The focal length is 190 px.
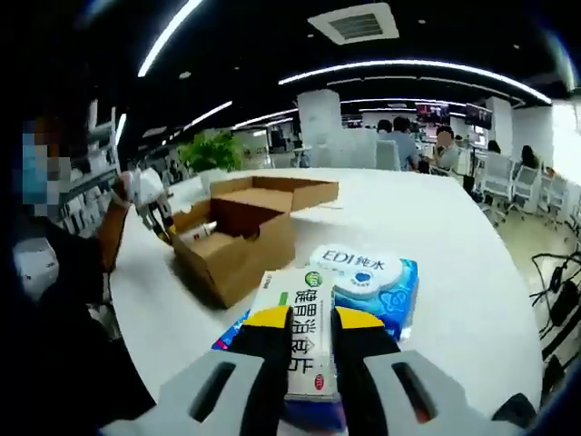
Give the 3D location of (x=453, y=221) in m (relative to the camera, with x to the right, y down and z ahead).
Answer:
(0.378, -0.003, 0.378)

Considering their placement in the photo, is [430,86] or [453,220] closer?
[453,220]

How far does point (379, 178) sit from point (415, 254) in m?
0.523

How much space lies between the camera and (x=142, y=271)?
0.323 m

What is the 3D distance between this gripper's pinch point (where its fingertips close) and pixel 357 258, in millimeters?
102

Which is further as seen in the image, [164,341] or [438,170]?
[438,170]

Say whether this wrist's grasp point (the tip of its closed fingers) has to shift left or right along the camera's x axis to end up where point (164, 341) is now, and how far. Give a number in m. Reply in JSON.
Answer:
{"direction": "left", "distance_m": 0.206}

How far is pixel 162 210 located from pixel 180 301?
0.217m

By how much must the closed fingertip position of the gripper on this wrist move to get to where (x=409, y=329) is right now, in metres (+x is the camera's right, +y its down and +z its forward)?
(0.115, 0.072, 0.050)

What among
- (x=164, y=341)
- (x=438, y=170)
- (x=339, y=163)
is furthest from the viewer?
(x=438, y=170)

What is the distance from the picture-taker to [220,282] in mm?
222

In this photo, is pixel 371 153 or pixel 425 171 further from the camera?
pixel 425 171

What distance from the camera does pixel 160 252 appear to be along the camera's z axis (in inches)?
15.57

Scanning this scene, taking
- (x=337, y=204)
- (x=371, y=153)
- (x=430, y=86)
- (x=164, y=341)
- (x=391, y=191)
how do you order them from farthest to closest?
(x=430, y=86) > (x=371, y=153) > (x=391, y=191) > (x=337, y=204) > (x=164, y=341)

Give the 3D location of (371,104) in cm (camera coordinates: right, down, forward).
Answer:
(179.7, -312.0, 418.2)

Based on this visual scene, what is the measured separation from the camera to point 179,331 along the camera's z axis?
7.75 inches

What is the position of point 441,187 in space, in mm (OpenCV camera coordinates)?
(541, -137, 606)

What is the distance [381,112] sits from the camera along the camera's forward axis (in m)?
4.168

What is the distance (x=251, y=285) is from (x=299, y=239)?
15.9cm

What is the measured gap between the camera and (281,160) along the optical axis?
5.012 m

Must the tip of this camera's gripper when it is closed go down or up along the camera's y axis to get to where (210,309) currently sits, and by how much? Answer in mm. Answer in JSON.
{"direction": "down", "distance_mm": 73}

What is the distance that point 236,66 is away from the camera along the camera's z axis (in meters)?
2.547

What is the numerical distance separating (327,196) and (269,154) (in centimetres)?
528.4

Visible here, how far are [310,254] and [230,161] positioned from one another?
2.431 feet

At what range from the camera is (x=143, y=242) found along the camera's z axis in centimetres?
45.0

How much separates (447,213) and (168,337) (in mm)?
658

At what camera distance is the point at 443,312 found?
185 mm
